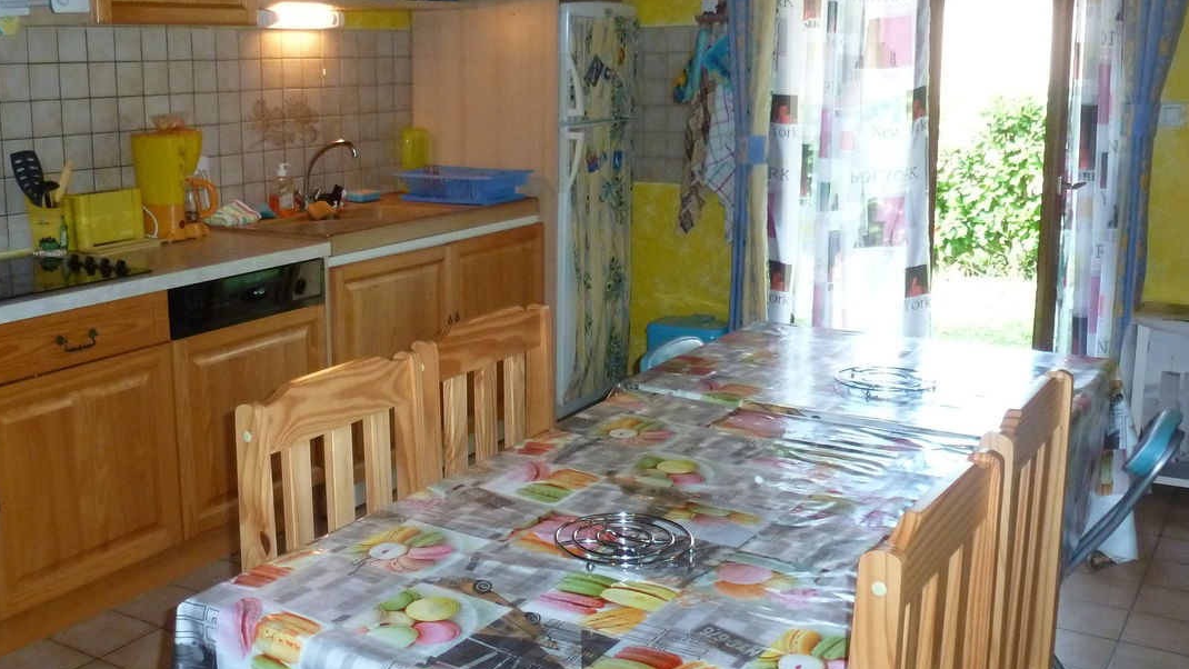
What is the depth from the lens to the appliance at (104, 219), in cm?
375.8
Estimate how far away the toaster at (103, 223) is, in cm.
375.8
